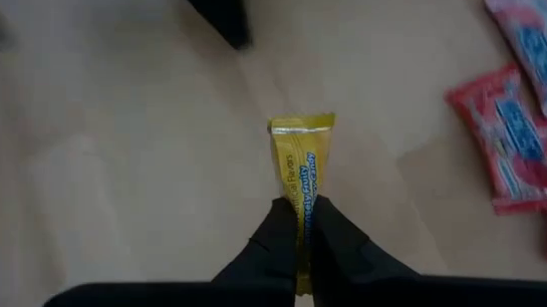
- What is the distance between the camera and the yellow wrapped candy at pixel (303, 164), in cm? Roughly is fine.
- The camera is 10 centimeters from the yellow wrapped candy at pixel (303, 164).
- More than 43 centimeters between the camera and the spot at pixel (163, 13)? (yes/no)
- no
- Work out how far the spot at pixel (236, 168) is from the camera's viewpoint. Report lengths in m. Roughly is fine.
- About 0.16 meters.
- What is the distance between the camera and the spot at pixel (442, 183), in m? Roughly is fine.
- It's 0.15 meters away.
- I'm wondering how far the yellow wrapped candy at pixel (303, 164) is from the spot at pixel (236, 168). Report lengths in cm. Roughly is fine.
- They're about 7 centimeters apart.
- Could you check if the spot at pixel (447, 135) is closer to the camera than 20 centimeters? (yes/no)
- yes
